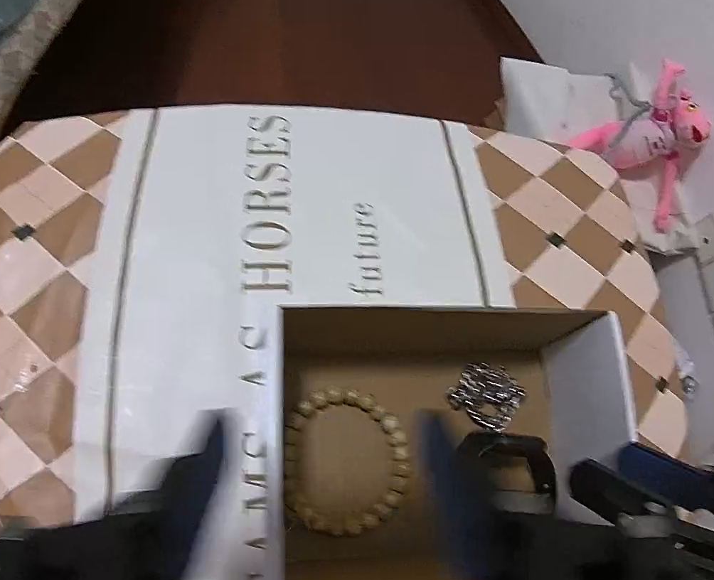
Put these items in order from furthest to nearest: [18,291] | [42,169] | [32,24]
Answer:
1. [32,24]
2. [42,169]
3. [18,291]

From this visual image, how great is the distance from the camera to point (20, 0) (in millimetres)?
293

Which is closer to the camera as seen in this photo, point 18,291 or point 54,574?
point 54,574

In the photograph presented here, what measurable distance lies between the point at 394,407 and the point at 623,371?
12.7cm

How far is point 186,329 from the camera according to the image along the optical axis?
23.1cm

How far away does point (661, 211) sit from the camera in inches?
27.25

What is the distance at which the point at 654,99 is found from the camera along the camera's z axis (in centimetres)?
63.7

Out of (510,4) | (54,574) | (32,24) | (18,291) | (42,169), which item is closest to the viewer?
(54,574)

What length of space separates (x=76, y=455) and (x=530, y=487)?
26.2 cm

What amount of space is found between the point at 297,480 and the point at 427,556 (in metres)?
0.082

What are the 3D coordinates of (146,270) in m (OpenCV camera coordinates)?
(-0.125, -0.012, 0.239)

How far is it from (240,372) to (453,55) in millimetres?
1197

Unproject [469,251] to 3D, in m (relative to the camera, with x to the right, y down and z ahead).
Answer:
(0.076, -0.026, 0.289)

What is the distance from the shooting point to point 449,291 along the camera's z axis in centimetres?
27.3

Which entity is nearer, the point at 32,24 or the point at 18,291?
the point at 18,291

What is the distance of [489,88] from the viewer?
108.7 centimetres

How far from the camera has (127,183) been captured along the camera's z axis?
260mm

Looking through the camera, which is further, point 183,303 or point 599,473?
point 183,303

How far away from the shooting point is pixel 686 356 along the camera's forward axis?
2.070ft

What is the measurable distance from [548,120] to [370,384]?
75.2 centimetres

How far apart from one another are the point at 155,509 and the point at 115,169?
0.262 metres

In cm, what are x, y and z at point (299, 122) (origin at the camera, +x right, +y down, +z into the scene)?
(-4.1, -12.5, 30.7)

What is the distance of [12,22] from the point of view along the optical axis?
0.973 ft
